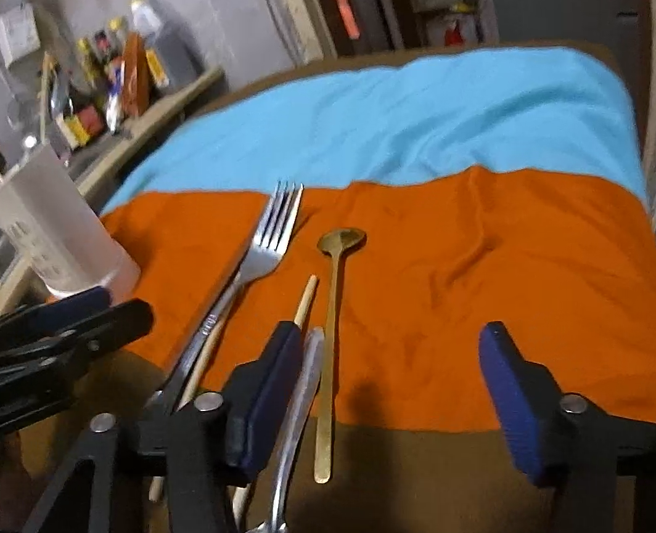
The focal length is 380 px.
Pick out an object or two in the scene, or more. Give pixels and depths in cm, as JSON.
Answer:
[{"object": "orange cloth", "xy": [483, 288], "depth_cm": 16.2}, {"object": "silver spoon", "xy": [279, 528], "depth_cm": 11.4}, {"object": "brown table", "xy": [421, 485], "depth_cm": 11.5}]

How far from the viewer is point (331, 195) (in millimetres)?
252

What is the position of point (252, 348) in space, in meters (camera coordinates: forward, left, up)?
(0.189, 0.039, -0.042)

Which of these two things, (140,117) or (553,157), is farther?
(140,117)

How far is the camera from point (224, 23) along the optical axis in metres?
0.676

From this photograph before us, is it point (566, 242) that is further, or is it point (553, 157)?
point (553, 157)

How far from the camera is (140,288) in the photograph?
10.52 inches

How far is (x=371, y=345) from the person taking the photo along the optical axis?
16.7 centimetres

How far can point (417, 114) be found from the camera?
0.258 m

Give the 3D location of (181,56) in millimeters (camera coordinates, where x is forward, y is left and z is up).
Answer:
(710, 347, 453)

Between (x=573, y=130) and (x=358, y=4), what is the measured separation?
1.265 m

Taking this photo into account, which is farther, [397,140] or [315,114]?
[315,114]

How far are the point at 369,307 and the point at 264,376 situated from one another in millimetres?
97

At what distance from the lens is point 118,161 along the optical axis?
0.575 meters

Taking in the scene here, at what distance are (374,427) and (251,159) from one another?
250 millimetres

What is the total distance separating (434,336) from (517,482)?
73 mm

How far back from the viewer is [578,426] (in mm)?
62

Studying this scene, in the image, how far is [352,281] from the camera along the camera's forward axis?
19.6cm
